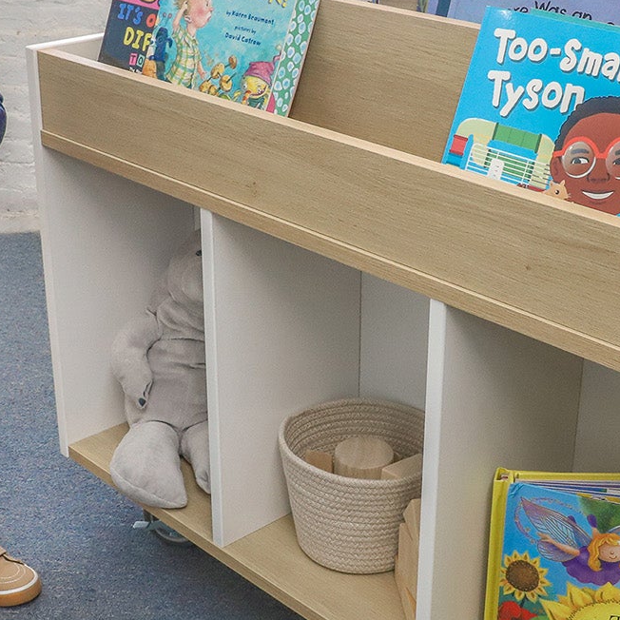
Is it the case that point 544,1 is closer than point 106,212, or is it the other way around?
point 544,1

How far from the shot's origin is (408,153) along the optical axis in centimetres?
126

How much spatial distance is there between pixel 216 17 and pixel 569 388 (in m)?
0.61

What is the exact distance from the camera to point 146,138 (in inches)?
57.8

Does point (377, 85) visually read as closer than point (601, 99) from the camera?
No

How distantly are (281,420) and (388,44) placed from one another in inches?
21.2

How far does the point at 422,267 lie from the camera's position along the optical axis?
45.6 inches

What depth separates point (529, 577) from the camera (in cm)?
124

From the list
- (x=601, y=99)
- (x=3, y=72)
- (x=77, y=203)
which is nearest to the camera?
(x=601, y=99)

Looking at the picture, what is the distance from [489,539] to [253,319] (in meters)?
0.41

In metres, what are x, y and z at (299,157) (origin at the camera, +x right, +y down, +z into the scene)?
(-0.01, -0.16, 1.26)

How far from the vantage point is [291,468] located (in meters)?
1.51

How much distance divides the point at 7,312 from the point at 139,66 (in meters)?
1.15

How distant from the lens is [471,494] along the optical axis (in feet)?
4.13

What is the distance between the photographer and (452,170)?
1.11m

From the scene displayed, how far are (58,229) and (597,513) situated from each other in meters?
0.87

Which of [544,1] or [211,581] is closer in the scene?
[544,1]

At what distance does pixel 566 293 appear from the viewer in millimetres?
1033

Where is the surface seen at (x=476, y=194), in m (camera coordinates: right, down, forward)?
(0.15, -0.10, 1.08)

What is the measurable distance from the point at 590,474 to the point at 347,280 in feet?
1.63

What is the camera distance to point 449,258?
3.71ft

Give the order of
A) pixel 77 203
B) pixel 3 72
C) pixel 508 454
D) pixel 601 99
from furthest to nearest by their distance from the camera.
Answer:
pixel 3 72
pixel 77 203
pixel 508 454
pixel 601 99

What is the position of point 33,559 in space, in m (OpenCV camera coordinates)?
(-0.40, 0.37, 1.80)
